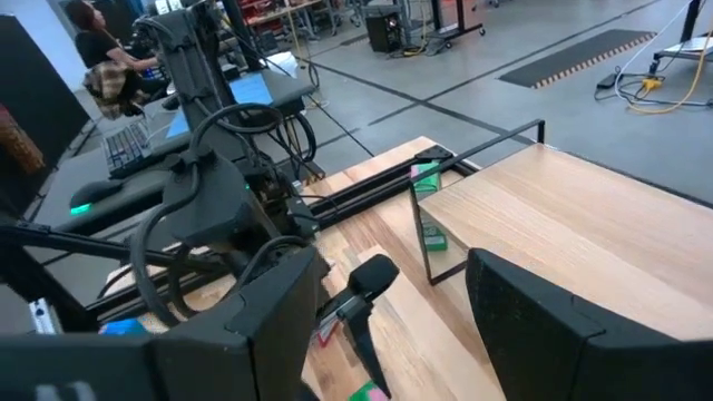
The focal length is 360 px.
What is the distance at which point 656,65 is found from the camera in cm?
295.1

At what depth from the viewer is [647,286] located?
0.926ft

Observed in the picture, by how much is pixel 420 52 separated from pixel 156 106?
4220mm

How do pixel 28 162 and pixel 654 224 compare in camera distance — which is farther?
pixel 28 162

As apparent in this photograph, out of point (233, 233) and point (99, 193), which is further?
point (99, 193)

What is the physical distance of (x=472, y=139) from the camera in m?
2.71

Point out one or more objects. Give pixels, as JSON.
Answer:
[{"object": "person", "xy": [95, 45]}]

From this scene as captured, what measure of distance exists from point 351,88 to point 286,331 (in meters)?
4.42

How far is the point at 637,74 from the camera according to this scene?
298.2 centimetres

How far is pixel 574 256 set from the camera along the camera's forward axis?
324 mm

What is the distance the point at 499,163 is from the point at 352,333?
298mm

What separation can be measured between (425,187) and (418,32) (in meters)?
5.13

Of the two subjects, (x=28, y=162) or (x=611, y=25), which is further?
(x=611, y=25)

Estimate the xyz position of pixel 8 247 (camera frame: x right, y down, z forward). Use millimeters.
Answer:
(-502, 64, 507)

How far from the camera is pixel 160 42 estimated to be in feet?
1.21

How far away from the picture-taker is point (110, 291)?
26.87 inches

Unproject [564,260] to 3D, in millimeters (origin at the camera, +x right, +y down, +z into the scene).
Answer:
(184, 52, 323)

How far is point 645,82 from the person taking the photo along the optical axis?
110.76 inches
